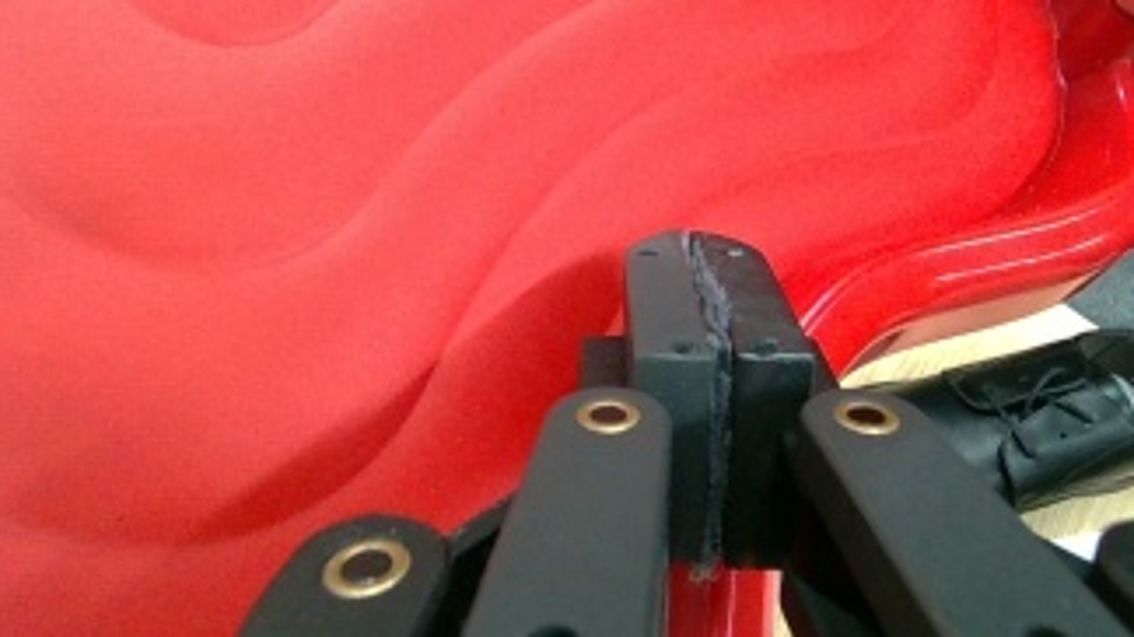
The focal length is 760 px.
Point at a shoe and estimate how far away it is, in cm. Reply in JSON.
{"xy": [1069, 418], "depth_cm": 38.6}
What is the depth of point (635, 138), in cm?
11.5
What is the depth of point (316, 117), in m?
0.091
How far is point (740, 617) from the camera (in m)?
0.086
